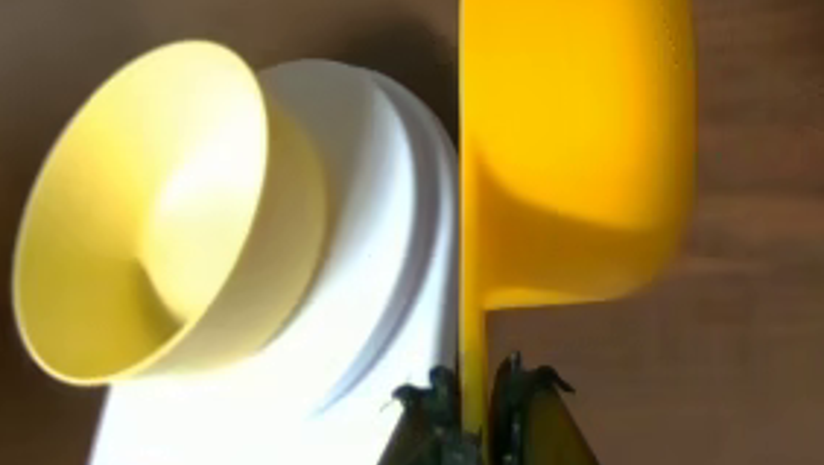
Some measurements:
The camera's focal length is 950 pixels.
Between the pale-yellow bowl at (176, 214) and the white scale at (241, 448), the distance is 9.2 centimetres.
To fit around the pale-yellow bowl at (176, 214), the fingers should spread 11.5 centimetres.
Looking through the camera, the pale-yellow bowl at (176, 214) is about 36.2 centimetres away.
